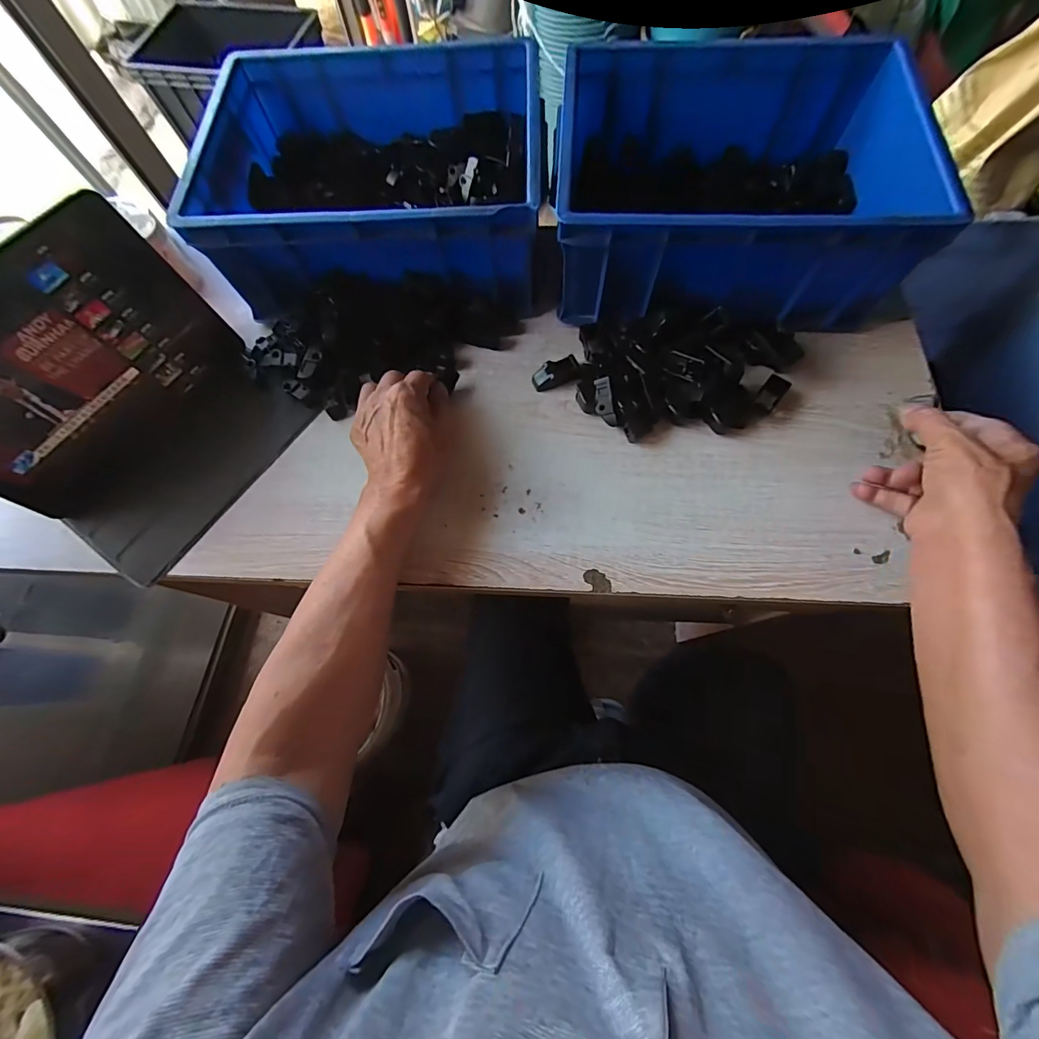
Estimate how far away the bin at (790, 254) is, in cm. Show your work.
Endpoints: (556, 201), (968, 201)
True size ≈ 44.0 cm
Size in the image = 968 - 556 = 412 px
Focal length ≈ 440 px
Distance = focal length · true size / size in the image = 440 · 44.0 / 412 = 47.0 cm
